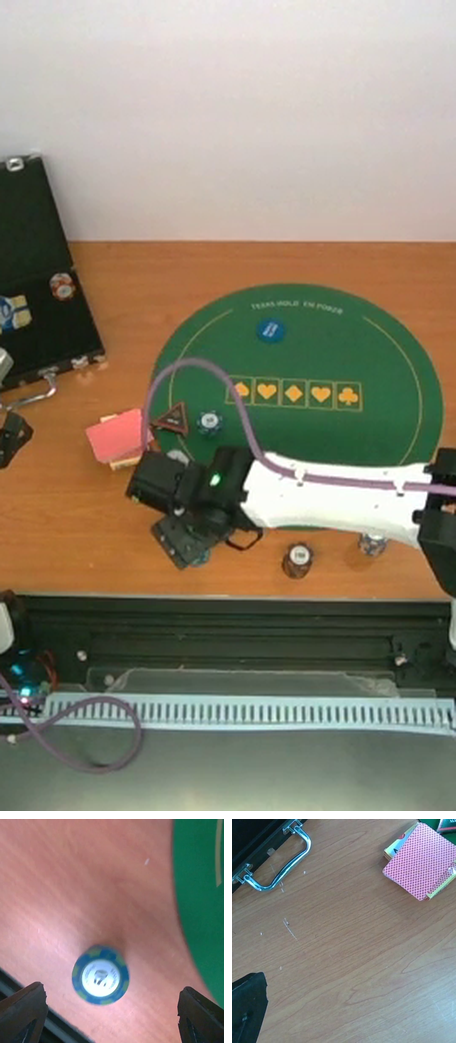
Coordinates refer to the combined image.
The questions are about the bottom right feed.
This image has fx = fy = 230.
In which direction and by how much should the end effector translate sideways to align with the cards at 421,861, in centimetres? Right: 6.7 centimetres.
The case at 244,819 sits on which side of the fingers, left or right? Left.
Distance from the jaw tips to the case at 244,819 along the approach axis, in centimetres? 27.2 centimetres.
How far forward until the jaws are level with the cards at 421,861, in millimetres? 217 millimetres.
